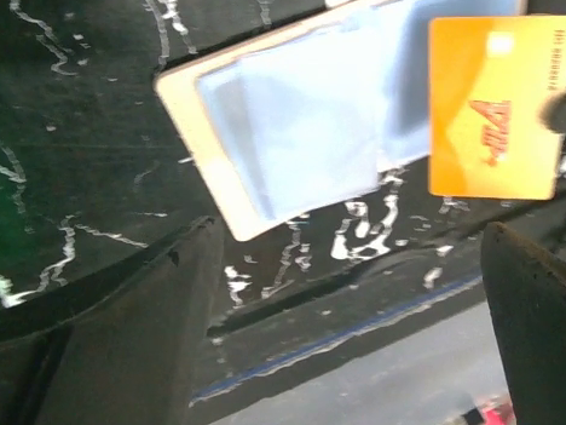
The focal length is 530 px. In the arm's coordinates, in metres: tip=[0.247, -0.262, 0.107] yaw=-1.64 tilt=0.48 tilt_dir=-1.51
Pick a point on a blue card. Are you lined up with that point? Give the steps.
Blue card: pixel (302, 112)
Going straight down, the gripper lands at: (254, 76)
Error right in the picture ≈ 0.017 m
Error up in the picture ≈ -0.022 m
Picture right, in the arm's axes = (cos(yaw), sin(yaw)) = (cos(-1.64), sin(-1.64)) = (-0.069, -0.998)
Picture up, in the arm's axes = (-sin(yaw), cos(yaw)) = (0.998, -0.069)
Move = error right × picture right + error up × picture up = 0.017 × (-0.069, -0.998) + (-0.022) × (0.998, -0.069) = (-0.023, -0.015) m
Target = tip + move = (0.247, -0.262) + (-0.023, -0.015) = (0.224, -0.277) m
Distance to move = √((-0.023)² + (-0.015)²) = 0.027 m
Lined up (within 0.02 m)? 0.027 ≥ 0.02, so no
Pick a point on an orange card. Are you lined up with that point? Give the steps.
Orange card: pixel (496, 105)
Going straight down, the gripper lands at: (254, 76)
Error right in the picture ≈ 0.083 m
Error up in the picture ≈ -0.014 m
Picture right, in the arm's axes = (cos(yaw), sin(yaw)) = (cos(-1.64), sin(-1.64)) = (-0.069, -0.998)
Picture up, in the arm's axes = (-sin(yaw), cos(yaw)) = (0.998, -0.069)
Move = error right × picture right + error up × picture up = 0.083 × (-0.069, -0.998) + (-0.014) × (0.998, -0.069) = (-0.020, -0.082) m
Target = tip + move = (0.247, -0.262) + (-0.020, -0.082) = (0.227, -0.344) m
Distance to move = √((-0.020)² + (-0.082)²) = 0.084 m
Lined up (within 0.02 m)? 0.084 ≥ 0.02, so no
